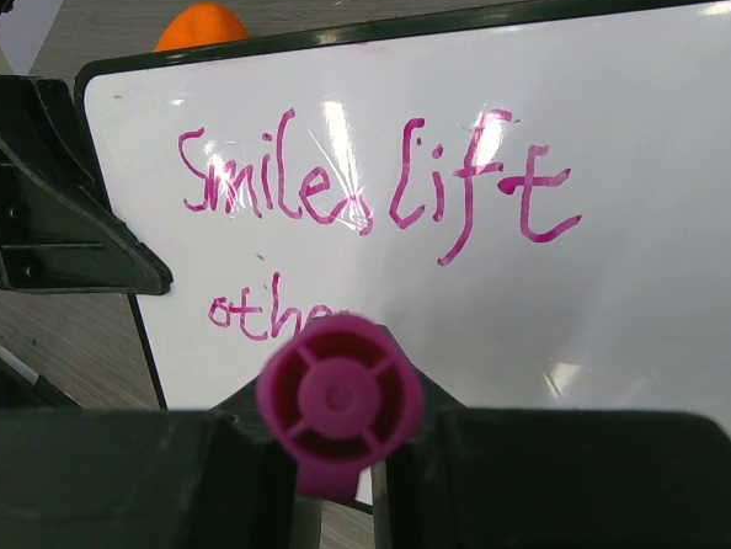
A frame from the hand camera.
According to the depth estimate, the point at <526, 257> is 15.3cm from the camera.
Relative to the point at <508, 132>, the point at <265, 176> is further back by 4.3cm.
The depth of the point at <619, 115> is 12.8cm.
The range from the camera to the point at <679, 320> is 14.1cm.
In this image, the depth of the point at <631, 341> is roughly 14.9cm.
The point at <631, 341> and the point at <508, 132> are 7.5cm apart.
